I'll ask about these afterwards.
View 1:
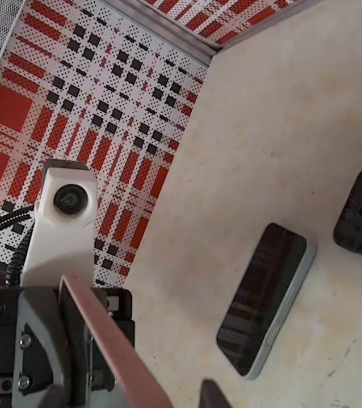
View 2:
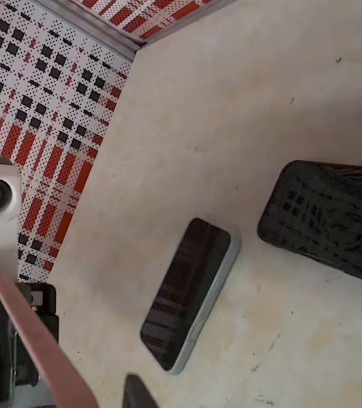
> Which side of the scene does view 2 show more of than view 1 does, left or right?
right
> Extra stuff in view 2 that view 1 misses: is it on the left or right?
right
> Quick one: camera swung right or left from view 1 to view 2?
right
